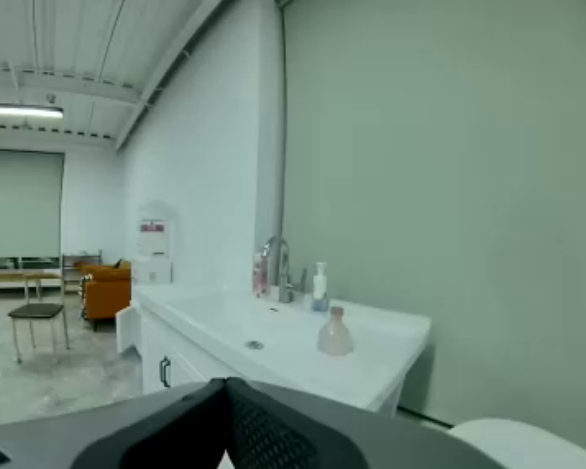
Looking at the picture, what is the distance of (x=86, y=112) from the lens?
2.809 meters

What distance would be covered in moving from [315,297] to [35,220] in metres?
5.086

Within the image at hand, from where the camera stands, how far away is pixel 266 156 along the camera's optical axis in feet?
4.066

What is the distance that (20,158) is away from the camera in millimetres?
2725

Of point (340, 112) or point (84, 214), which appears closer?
point (340, 112)

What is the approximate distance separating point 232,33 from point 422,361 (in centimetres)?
211.6

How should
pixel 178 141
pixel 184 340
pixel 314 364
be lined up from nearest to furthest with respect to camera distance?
1. pixel 314 364
2. pixel 184 340
3. pixel 178 141

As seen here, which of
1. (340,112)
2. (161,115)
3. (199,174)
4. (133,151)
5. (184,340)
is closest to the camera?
(184,340)

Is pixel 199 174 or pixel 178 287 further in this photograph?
pixel 199 174

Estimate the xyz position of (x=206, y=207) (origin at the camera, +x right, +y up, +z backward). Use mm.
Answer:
(-548, 181, -1517)

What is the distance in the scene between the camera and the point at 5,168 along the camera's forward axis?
2521 mm

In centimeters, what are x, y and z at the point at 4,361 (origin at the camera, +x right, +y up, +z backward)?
(-217.0, -98.7, -93.4)

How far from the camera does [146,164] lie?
8.562 ft

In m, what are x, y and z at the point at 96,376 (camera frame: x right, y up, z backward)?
(-1.344, -1.019, -1.220)

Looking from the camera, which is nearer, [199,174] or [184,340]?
[184,340]

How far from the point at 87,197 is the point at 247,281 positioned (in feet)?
14.087

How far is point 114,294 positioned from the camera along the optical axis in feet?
6.667

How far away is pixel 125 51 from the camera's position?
191.0 cm

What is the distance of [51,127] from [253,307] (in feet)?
16.469

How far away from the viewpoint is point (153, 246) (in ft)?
5.878

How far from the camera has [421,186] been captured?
867 millimetres

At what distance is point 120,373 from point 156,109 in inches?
112.93

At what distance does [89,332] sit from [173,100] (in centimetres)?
258.5
